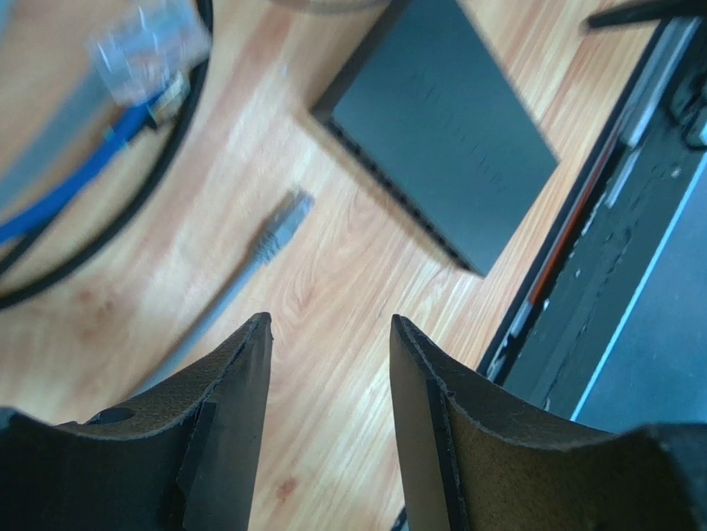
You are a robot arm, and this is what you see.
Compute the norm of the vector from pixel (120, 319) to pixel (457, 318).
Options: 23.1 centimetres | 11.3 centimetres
23.1 centimetres
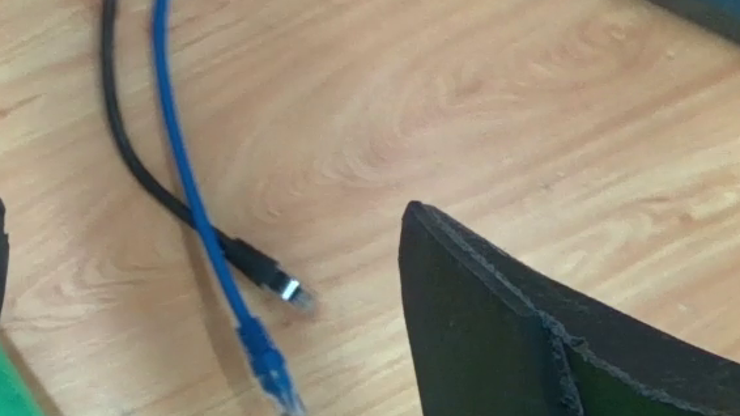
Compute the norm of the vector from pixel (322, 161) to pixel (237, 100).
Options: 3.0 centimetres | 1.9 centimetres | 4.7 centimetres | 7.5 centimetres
4.7 centimetres
